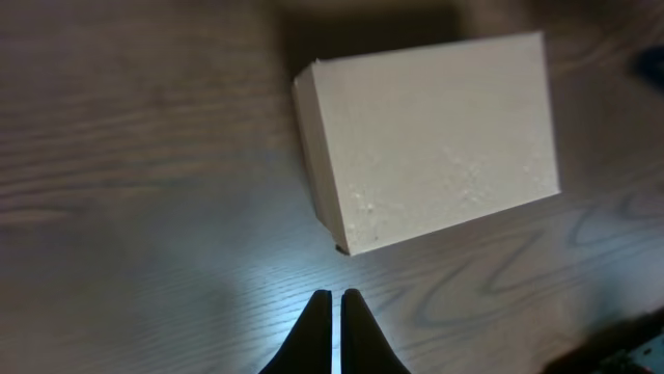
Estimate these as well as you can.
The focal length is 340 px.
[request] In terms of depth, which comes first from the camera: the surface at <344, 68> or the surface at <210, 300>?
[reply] The surface at <344, 68>
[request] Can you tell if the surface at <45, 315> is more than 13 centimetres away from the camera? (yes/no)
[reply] Yes
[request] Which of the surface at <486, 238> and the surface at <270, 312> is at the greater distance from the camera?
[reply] The surface at <486, 238>
